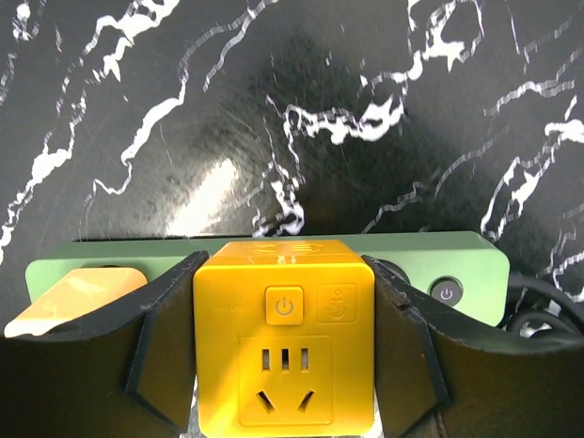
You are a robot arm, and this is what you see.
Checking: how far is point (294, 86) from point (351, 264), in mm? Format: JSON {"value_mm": 126}
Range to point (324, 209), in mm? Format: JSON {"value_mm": 211}
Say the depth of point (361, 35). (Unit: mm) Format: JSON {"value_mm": 197}
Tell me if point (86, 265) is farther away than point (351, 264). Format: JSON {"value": true}
